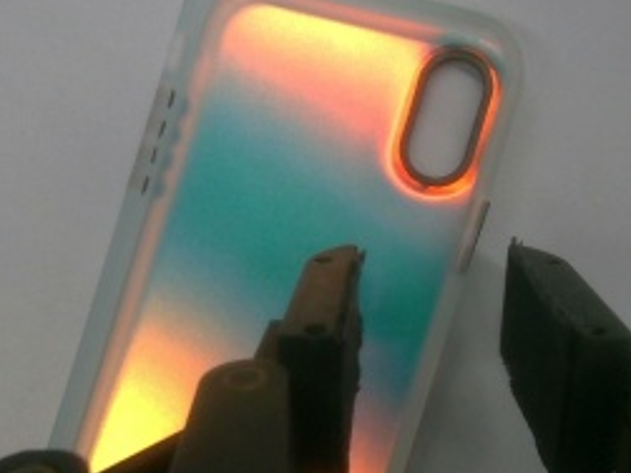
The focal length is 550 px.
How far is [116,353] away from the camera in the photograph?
13.8 centimetres

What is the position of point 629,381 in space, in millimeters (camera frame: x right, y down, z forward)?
(40, 18, 64)

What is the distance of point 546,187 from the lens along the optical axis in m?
0.120

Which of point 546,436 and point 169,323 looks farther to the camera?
point 169,323

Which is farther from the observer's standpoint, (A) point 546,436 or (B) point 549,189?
(B) point 549,189

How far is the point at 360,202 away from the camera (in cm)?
12.7

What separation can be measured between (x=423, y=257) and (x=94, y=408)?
8.7cm

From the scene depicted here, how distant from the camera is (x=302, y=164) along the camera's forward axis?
13.0 centimetres

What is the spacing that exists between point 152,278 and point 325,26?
7.3 centimetres

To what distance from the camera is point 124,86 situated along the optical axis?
141 millimetres

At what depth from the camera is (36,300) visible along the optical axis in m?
0.143

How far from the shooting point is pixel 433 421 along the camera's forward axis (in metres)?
0.122

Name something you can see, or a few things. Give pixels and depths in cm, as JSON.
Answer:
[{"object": "case", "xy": [267, 202], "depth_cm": 13.2}]

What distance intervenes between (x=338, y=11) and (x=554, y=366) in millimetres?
96

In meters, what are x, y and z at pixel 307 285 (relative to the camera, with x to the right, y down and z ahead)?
(-0.001, 0.008, 0.085)

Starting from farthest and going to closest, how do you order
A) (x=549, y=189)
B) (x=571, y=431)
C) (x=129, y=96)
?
(x=129, y=96)
(x=549, y=189)
(x=571, y=431)

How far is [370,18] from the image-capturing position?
12.9cm

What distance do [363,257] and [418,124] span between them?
3.3 centimetres
